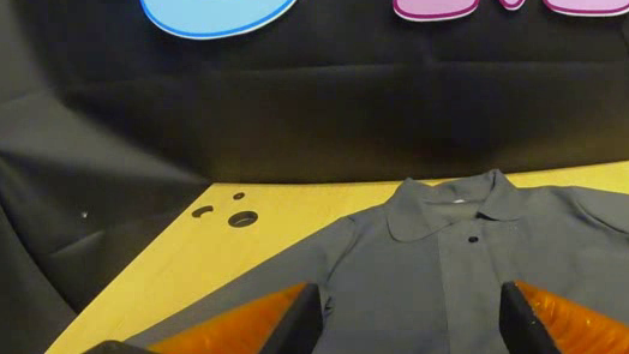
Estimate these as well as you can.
**Question:** What's the depth to the point at [343, 77]? Report lengths in millimeters. Format: JSON
**Answer:** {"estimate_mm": 540}

**Question:** Say which is more distant from the camera: the point at [204, 166] or the point at [396, 36]. Format: JSON
**Answer:** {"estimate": "point at [204, 166]"}

**Question:** What distance is there between the point at [204, 166] and the point at [396, 36]? Report lengths in millimeters. Format: JSON
**Answer:** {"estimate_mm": 479}

**Question:** In terms of distance from the camera, by what margin does the point at [570, 144] exceed the point at [372, 300]? Report lengths in millimeters. Format: JSON
**Answer:** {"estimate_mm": 119}

**Question:** What's the range from the camera to the point at [276, 67]? Report lengths in millimeters. Format: JSON
**Answer:** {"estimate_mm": 553}

